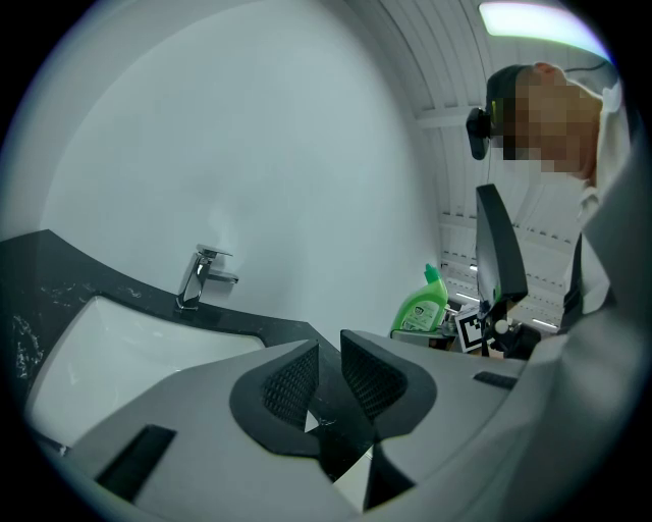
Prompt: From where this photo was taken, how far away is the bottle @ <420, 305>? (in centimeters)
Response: 28.1 centimeters.

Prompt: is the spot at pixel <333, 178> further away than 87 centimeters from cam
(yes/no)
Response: No.

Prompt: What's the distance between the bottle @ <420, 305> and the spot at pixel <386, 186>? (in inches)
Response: 34.4 inches.

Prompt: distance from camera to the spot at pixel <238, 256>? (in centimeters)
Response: 44.6 centimeters.

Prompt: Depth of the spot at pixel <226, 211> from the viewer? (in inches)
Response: 15.4 inches.

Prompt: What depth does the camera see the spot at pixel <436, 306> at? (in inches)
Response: 10.5 inches.

